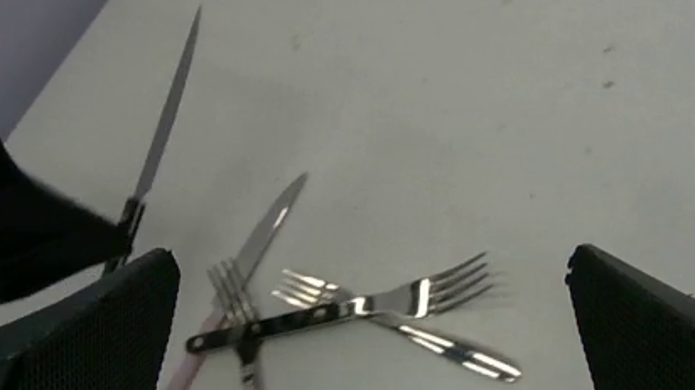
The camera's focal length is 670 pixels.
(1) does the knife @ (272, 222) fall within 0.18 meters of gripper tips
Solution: No
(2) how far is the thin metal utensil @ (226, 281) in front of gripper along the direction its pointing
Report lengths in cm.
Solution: 15.7
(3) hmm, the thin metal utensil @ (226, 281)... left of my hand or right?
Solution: left
